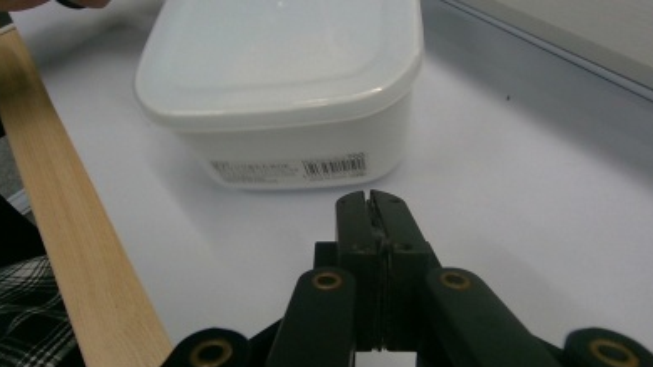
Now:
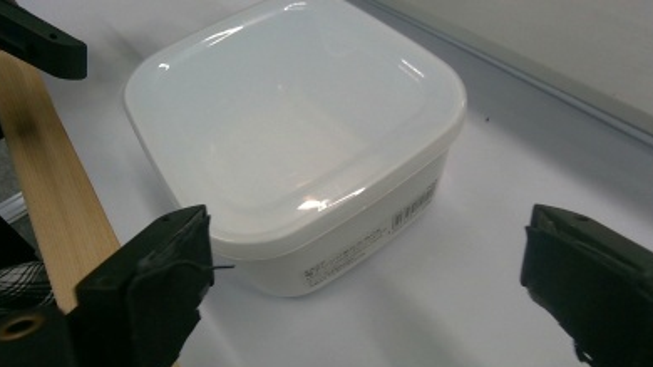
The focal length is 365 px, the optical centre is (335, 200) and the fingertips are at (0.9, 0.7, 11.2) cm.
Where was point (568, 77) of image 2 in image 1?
[602, 47]
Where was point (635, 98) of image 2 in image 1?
out of view
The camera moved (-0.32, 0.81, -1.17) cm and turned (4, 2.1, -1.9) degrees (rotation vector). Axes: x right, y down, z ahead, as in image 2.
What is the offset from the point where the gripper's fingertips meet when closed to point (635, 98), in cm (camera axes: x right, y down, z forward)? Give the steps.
In image 1: out of view, so can't triangulate
Depth: about 18.5 cm
Right of the camera: about 15.3 cm
Down from the camera: about -5.3 cm
Offset = (right, down, depth) - fingertips = (15.3, -5.3, 18.5) - (0.9, 0.7, 11.2) = (14.4, -6.0, 7.3) cm
Would closing now pinch that exact spot? no
